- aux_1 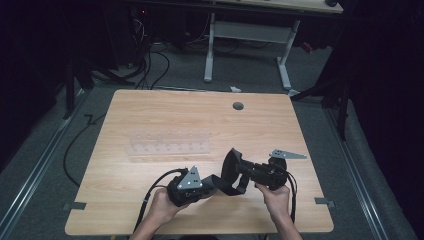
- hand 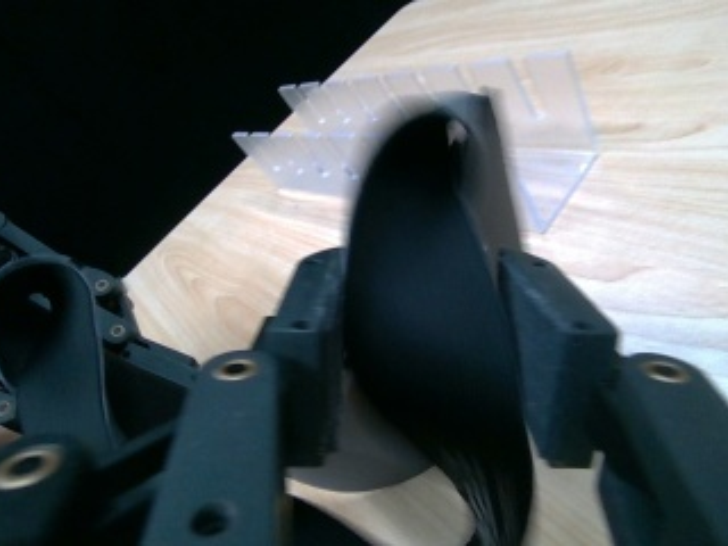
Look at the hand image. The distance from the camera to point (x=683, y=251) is 8.4 in.
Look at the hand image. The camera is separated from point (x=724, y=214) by 8.4 in.
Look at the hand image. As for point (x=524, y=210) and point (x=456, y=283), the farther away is point (x=524, y=210).
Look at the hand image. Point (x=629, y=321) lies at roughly 8.2 in from the camera.
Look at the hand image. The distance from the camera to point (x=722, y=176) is 9.0 in.
